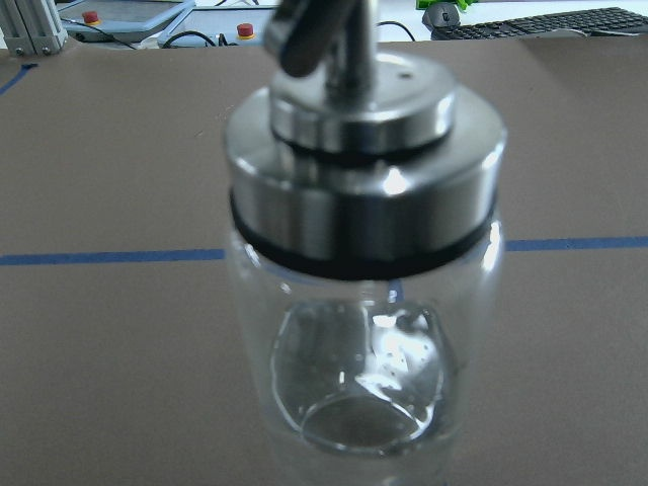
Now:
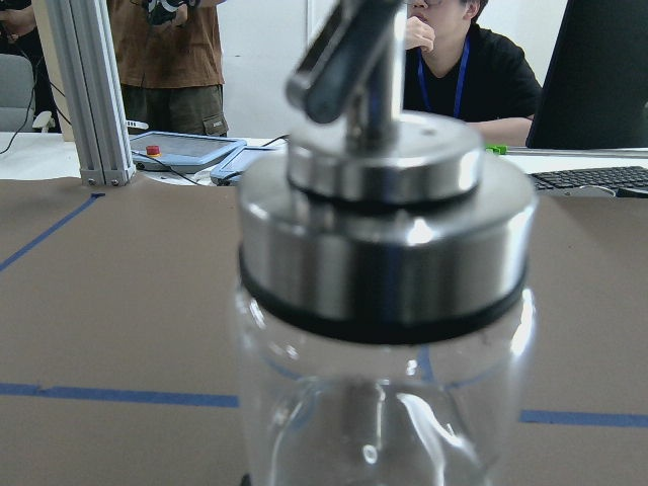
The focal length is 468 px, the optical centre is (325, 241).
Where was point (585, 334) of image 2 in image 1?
[536, 171]
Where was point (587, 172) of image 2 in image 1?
[562, 16]
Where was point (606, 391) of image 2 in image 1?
[550, 220]
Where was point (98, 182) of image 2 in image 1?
[27, 52]
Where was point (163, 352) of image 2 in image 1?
[113, 216]
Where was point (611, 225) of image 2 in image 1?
[576, 65]
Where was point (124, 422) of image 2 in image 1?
[78, 281]
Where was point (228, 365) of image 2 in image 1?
[179, 223]
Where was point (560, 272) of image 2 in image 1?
[518, 115]
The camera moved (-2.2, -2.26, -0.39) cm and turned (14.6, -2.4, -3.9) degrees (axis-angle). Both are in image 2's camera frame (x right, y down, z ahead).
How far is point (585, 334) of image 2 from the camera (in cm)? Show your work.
Same point in image 1: (536, 171)
Lens distortion: small
With the camera's turn undone = (536, 171) rotated by (-14.6, 2.4, 3.9) degrees = (560, 306)
Disparity in y = 306 - 334 = -28 px
Pixels from centre = 306 - 241 = 65 px
Depth = (focal length * move down - pixels from centre * move ahead) / disparity = (468 * (-2.26) - 65 * (-0.39)) / (-28) = (-1057.68 - (-25.35)) / (-28) = -1032.33 / (-28) = 36.9 cm
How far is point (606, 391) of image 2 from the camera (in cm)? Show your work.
Same point in image 1: (550, 220)
Lens distortion: small
With the camera's turn undone = (550, 220) rotated by (-14.6, 2.4, 3.9) degrees = (578, 359)
Disparity in y = 359 - 391 = -32 px
Pixels from centre = 359 - 241 = 118 px
Depth = (focal length * move down - pixels from centre * move ahead) / disparity = (468 * (-2.26) - 118 * (-0.39)) / (-32) = (-1057.68 - (-46.02)) / (-32) = -1011.66 / (-32) = 31.6 cm
